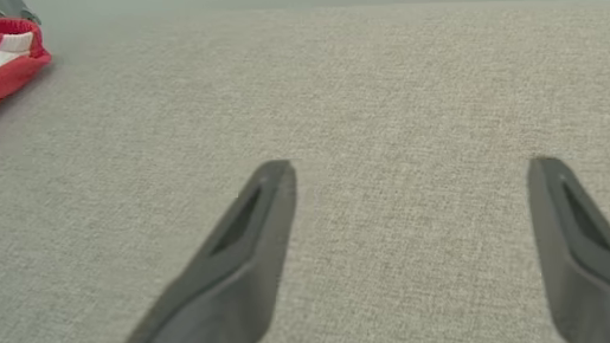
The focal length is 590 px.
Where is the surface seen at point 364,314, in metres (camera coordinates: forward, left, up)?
(0.217, -0.022, -0.052)

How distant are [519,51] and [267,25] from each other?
0.208 m

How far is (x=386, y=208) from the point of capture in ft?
0.826

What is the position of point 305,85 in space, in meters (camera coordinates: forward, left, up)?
(0.350, -0.001, 0.051)

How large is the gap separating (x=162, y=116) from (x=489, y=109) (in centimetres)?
19.7

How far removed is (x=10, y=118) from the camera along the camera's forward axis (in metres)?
0.429

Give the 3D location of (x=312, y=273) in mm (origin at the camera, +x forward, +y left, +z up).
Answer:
(238, -4, -41)

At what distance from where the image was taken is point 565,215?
8.8 centimetres

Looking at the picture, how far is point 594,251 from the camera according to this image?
3.18 inches

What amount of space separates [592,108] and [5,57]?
398mm

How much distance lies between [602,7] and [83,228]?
33.4 cm

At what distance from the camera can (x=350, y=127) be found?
11.99 inches

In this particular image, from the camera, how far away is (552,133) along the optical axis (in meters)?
0.256

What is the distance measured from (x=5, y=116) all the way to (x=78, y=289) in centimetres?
21.2

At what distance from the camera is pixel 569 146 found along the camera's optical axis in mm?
247

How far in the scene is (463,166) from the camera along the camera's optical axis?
25.7 cm

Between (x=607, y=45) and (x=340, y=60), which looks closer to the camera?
(x=607, y=45)

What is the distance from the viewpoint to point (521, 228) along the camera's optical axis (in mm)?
222

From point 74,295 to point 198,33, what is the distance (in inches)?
10.02
